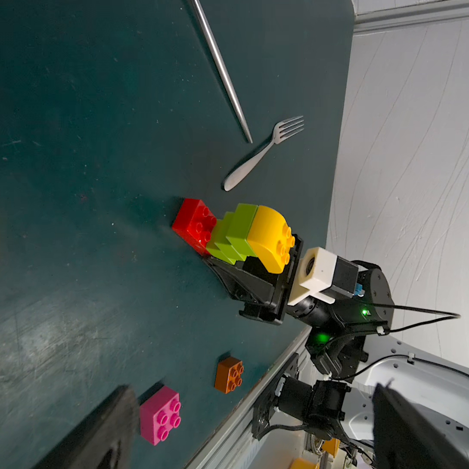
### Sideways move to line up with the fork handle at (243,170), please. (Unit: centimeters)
left 1.7

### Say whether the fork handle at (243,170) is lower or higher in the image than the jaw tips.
higher

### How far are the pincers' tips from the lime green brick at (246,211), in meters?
0.164

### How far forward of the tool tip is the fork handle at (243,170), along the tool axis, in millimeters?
286

